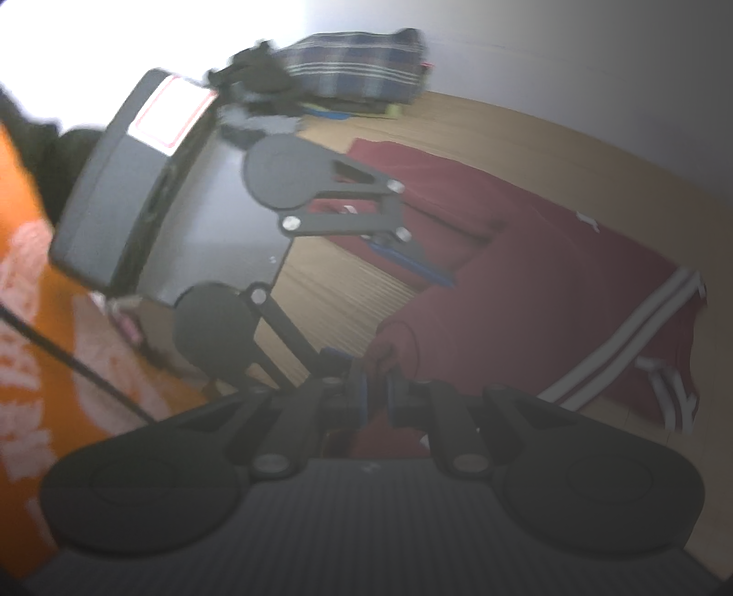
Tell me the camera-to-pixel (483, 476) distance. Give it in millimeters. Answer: 58 millimetres
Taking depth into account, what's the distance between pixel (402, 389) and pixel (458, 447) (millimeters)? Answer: 43 millimetres
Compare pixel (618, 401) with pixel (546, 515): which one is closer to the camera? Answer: Pixel (546, 515)
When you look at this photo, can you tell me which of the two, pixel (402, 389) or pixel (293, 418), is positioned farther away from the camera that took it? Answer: Pixel (402, 389)
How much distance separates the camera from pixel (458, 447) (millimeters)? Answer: 67 millimetres
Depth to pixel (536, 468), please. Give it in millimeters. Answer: 57 millimetres
